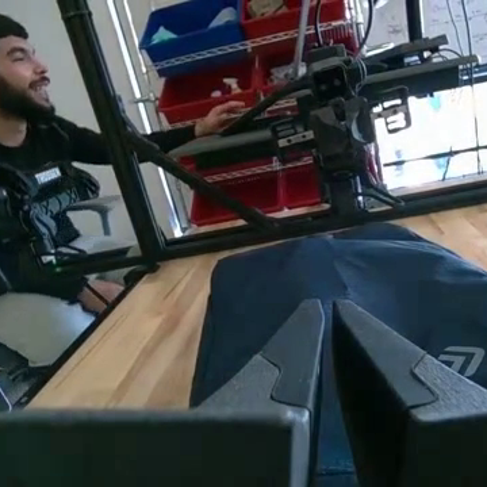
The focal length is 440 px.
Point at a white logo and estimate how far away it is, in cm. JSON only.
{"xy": [460, 352], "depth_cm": 24.6}
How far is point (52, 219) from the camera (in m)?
0.84
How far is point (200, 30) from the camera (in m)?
2.45
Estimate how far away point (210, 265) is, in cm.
71.8
